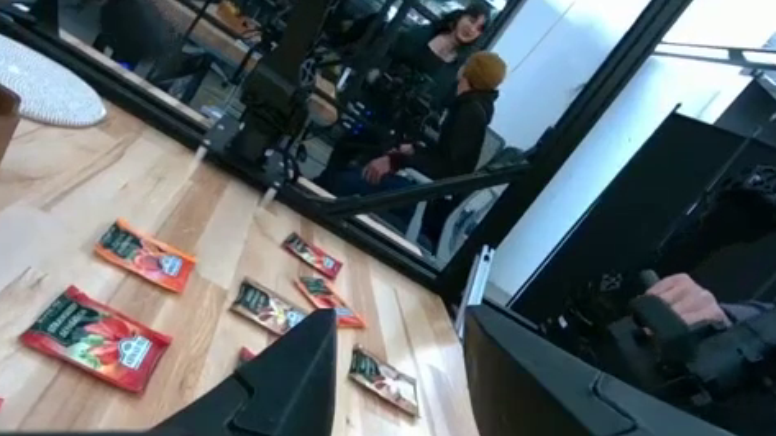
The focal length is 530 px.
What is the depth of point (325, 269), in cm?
64.8
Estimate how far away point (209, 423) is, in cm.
6.2
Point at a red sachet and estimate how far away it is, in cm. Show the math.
Position in the image: (81, 331)
Edges: (45, 312), (153, 370)
Size in pixels = sqrt((153 - 45)^2 + (370 - 312)^2) = 123 px
True size ≈ 7.4 cm
Distance = focal length * true size / size in pixels = 530 * 7.4 / 123 = 31.9 cm
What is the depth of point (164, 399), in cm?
32.6
